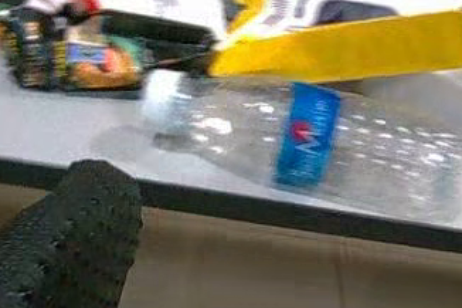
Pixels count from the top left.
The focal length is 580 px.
Camera distance of the bottle at pixel [349, 149]? Tell me briefly.
283 millimeters or so.

Next: overall length of the bottle at pixel [349, 149]. Tell me briefly.
Somewhere around 166 millimeters.

Please check if the bottle at pixel [349, 149]'s width goes beyond 70 millimeters. (Y/N)
N.

Judging from the image, how far is the white cap at pixel [160, 90] from the blue label at pixel [309, 129]? Tell me briefly.
It comes to 74 millimeters.

How long is the white cap at pixel [160, 90] at its longest point? Tell me briefly.
It comes to about 31 millimeters.

Set the gripper width for the white cap at pixel [160, 90]: how wide is it? Tell me briefly.
17 millimeters wide.

Would a ruler show the blue label at pixel [309, 129] as wider than 40 millimeters? (Y/N)
N.

How big is the blue label at pixel [309, 129] along its longest side? Tell me briefly.
Somewhere around 48 millimeters.

